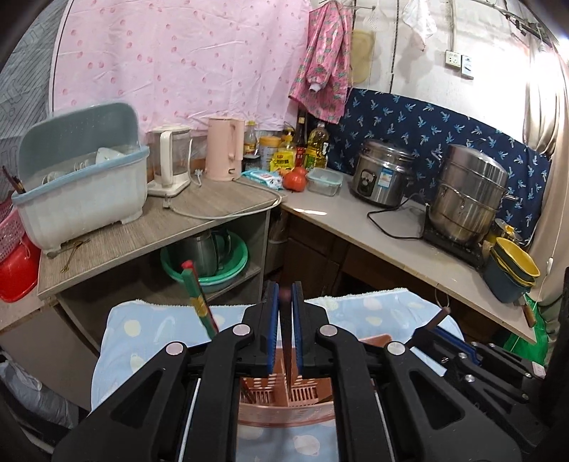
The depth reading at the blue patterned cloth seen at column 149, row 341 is 280 millimeters.
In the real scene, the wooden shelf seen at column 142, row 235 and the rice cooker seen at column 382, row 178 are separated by 842 millimeters, point to point.
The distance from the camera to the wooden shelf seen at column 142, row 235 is 452 millimeters.
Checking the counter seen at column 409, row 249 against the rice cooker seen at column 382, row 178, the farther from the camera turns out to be the rice cooker.
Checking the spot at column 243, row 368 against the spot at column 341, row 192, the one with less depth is the spot at column 243, row 368.
